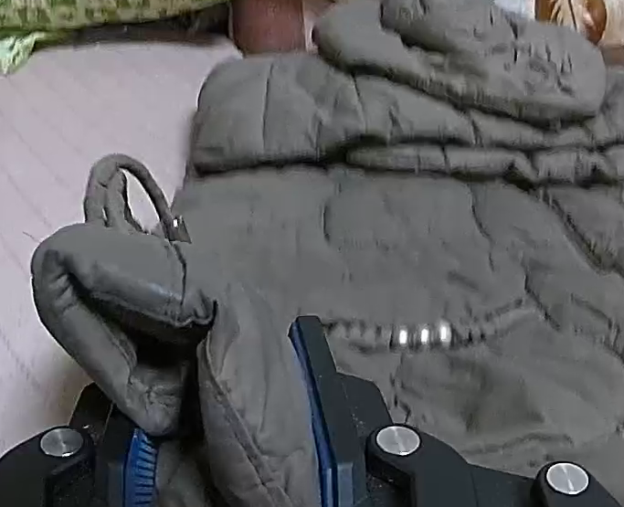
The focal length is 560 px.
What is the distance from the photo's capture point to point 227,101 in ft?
1.402

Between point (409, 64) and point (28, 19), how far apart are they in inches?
20.66

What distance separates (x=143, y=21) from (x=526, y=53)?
0.528 m

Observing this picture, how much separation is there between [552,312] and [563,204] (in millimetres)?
127

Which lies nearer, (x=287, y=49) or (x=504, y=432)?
(x=504, y=432)

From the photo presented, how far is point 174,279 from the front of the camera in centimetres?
9.5

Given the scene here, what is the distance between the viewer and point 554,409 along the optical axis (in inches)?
8.73

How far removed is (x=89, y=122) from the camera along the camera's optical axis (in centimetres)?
52.5

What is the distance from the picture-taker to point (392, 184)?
374 mm

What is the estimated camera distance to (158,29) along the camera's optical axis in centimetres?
72.4

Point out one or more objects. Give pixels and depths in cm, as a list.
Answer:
- grey-brown quilted hooded jacket [555,270]: 29.7 cm

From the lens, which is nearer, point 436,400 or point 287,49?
point 436,400

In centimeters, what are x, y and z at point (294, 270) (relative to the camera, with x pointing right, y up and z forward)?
(-0.9, -0.9, 29.6)

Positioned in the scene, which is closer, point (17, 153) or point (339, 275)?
point (339, 275)

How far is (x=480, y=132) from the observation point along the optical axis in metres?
0.398

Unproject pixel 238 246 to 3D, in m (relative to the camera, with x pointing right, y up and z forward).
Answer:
(-0.040, 0.004, 0.310)

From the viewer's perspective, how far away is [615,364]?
239 millimetres
